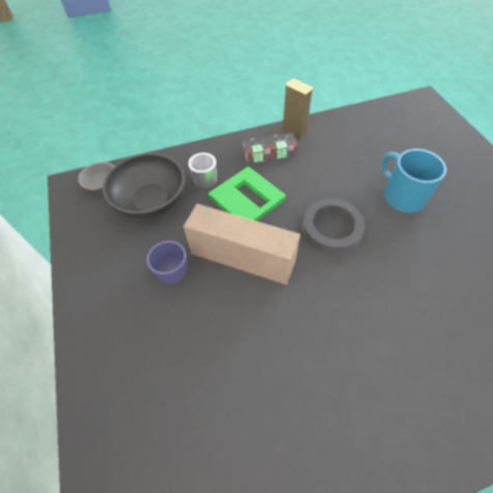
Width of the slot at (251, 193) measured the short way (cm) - 3 cm
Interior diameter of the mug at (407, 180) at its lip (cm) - 8 cm
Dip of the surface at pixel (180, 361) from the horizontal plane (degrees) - 0 degrees
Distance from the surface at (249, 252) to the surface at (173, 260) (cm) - 15 cm
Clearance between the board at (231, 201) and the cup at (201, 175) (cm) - 2 cm
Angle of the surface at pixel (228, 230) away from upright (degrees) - 90 degrees
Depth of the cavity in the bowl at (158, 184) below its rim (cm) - 4 cm
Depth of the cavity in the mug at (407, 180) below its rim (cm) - 7 cm
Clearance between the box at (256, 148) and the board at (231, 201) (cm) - 2 cm
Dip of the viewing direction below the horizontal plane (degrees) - 57 degrees
